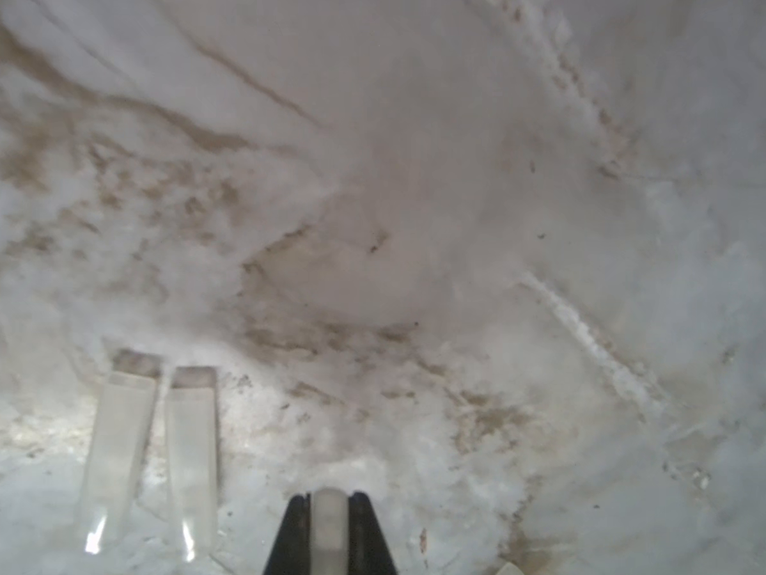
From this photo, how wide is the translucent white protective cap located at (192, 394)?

Approximately 0.013 m.

